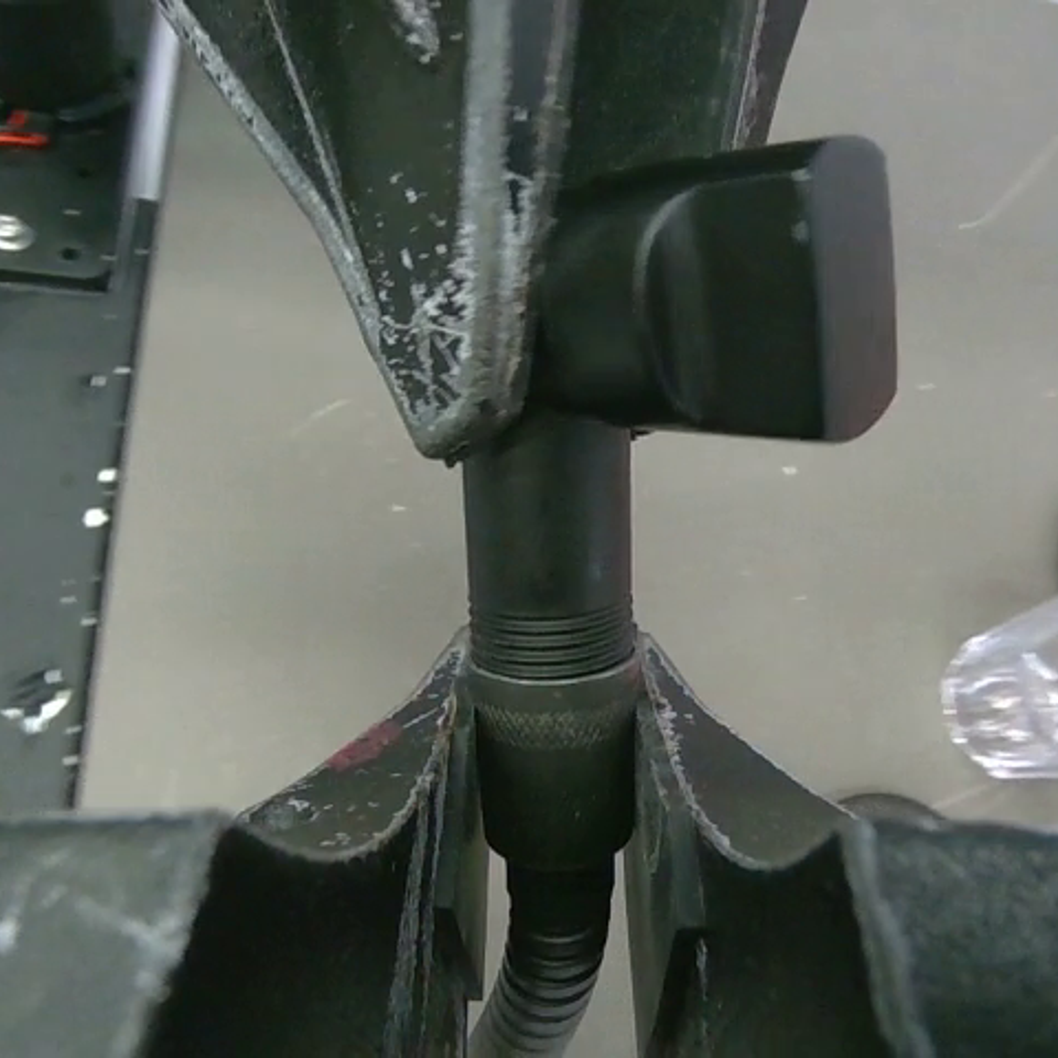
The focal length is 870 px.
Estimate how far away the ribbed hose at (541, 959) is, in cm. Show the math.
Actual size ≈ 1.3 cm
Edges: (505, 952), (596, 971)
Apparent size = √((596 - 505)² + (971 - 952)²) = 93 px
Distance = focal length · actual size / apparent size = 870 · 1.3 / 93 = 12.2 cm
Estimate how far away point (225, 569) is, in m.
0.320
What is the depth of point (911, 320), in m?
0.473
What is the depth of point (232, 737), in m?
0.301
